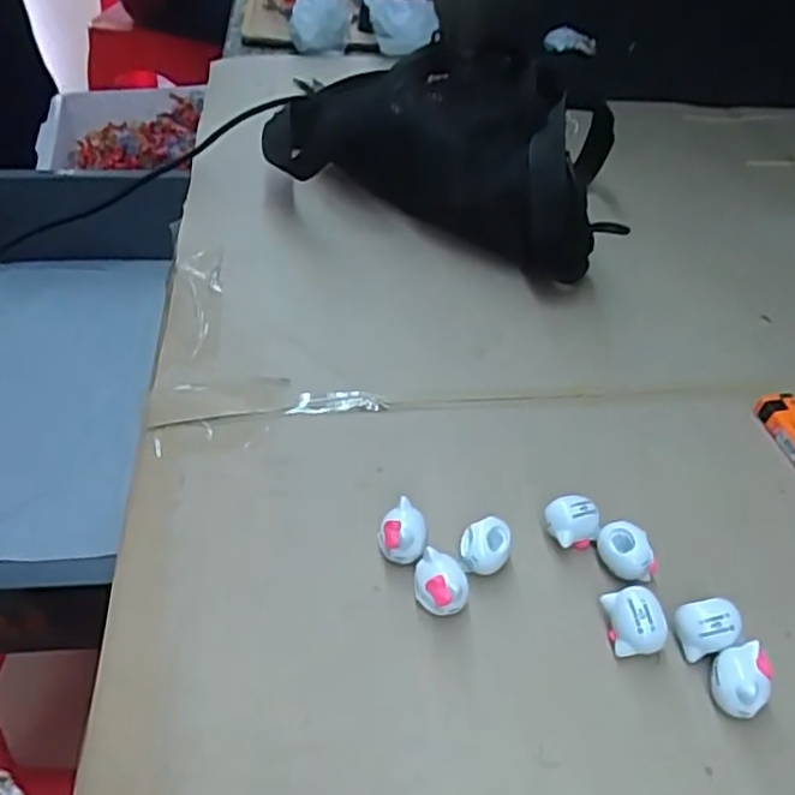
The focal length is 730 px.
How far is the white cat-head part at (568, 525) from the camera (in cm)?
33.0
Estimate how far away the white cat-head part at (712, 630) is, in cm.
29.5
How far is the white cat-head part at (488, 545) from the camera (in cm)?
31.5
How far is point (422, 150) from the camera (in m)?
0.488
